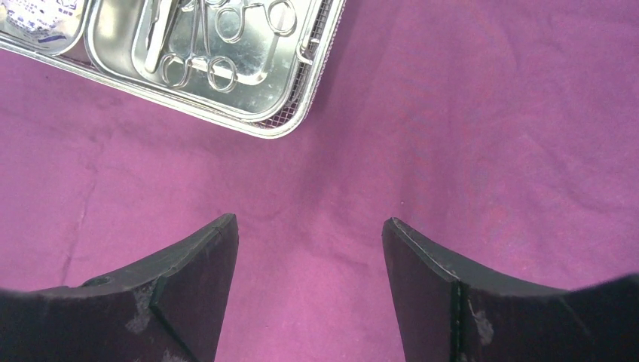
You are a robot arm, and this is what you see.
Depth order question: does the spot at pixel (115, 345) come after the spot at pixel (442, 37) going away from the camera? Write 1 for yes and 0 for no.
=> 0
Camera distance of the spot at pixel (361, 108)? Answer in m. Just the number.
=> 0.278
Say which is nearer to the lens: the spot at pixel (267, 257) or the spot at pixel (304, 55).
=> spot at pixel (304, 55)
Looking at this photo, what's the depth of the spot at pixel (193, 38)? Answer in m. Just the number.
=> 0.276
